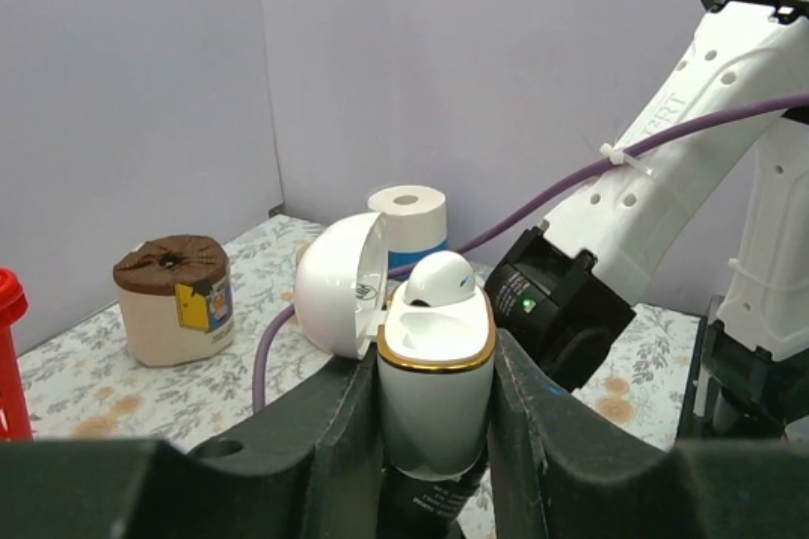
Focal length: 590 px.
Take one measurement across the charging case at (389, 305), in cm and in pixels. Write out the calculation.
Real size ≈ 5.3 cm
Edges: (335, 224), (484, 446)
Size in pixels = √((484 - 335)² + (446 - 224)²) = 267 px
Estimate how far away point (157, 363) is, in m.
0.667
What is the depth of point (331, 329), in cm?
10.6
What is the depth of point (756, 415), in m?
0.526
